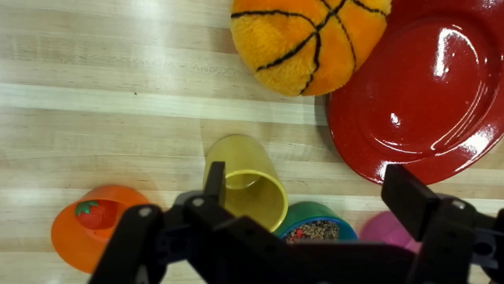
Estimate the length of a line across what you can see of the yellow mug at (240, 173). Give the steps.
Actual size ~ 12.1 cm
Opposite edges: (213, 144), (283, 220)
Apparent size = sqrt((283 - 213)**2 + (220 - 144)**2) = 103 px
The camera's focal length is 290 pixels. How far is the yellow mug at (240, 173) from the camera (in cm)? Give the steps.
Depth = focal length * actual size / apparent size = 290 * 12.1 / 103 = 34.1 cm
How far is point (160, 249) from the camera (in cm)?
10.8
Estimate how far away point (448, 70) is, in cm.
36.1
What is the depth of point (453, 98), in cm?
37.5
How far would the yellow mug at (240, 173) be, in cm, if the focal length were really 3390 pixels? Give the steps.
Depth = focal length * actual size / apparent size = 3390 * 12.1 / 103 = 398.2 cm
